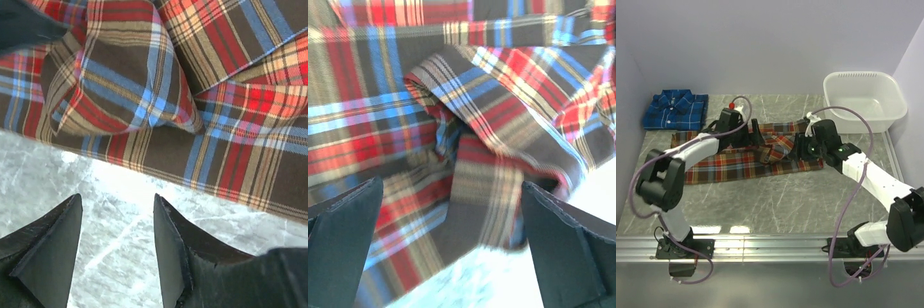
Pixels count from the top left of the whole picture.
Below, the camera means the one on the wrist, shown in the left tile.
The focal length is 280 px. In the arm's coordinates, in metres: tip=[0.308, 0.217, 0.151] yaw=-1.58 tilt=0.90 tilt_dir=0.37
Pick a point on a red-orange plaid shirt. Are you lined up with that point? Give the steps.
Red-orange plaid shirt: at (233, 141)
Where the gripper would land, going straight down: (176, 181)
Offset right in the image: about 0.050 m
Offset up in the image: about 0.036 m
Image right, in the arm's axes = (cos(yaw), sin(yaw)) = (cos(-1.58), sin(-1.58)) = (-0.009, -1.000)
Image up, in the arm's axes = (-sin(yaw), cos(yaw)) = (1.000, -0.009)
Move = offset right * image right + offset up * image up = 0.050 * (-0.009, -1.000) + 0.036 * (1.000, -0.009) = (0.036, -0.050) m
Target = tip + move = (0.308, 0.217) + (0.036, -0.050) = (0.344, 0.167) m
Distance to move = sqrt(0.036^2 + (-0.050)^2) = 0.062 m
Lined up (within 0.02 m)? 0.062 >= 0.02, so no
